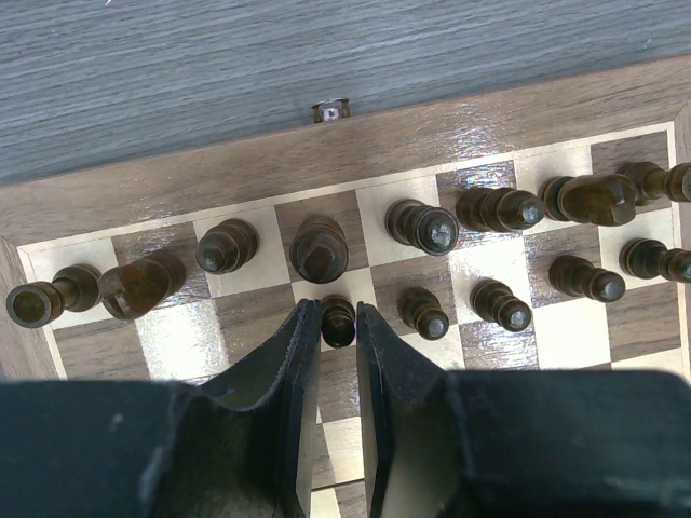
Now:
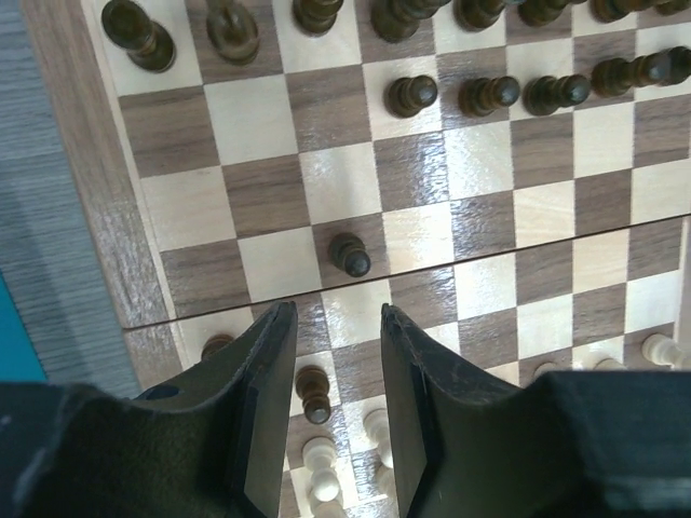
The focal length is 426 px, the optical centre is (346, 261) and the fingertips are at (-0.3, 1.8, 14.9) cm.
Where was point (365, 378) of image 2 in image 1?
out of view
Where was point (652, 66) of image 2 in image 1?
[602, 287]
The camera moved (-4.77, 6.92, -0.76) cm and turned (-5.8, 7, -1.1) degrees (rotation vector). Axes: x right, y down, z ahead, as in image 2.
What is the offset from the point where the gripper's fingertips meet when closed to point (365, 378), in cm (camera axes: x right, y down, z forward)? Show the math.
In image 1: out of view, so can't triangulate
Depth by eye ≈ 19.9 cm
Right of the camera = (x − centre x) × depth ÷ focal length = (365 − 346) × 19.9 ÷ 426 = 0.9 cm
Down from the camera = (y − centre y) × depth ÷ focal length = (378 − 261) × 19.9 ÷ 426 = 5.5 cm
From the fingertips = (right, down, depth) − fingertips = (0.9, 5.5, 19.9) − (-0.3, 1.8, 14.9) = (1.2, 3.7, 5.0) cm
Between the fingers? no
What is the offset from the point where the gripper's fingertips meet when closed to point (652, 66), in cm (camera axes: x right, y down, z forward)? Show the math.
In image 1: (602, 287)
Lens distortion: small
Without the rotation = (602, 287) rotated by (5.8, -7, 1.1) degrees = (535, 248)
Parallax in y = 248 − 66 = 182 px
Pixels from centre = 248 − 261 = -13 px
Depth = (focal length × move down − pixels from centre × move ahead) ÷ parallax = (426 × 6.92 − (-13) × (-0.76)) ÷ 182 = (2947.92 − 9.88) ÷ 182 = 2938.04 ÷ 182 = 16.1 cm
Right of the camera ≈ 11.7 cm
Down from the camera ≈ -7.5 cm
From the fingertips = (right, down, depth) − fingertips = (11.7, -7.5, 16.1) − (-0.3, 1.8, 14.9) = (12.0, -9.3, 1.2) cm
Between the fingers? no
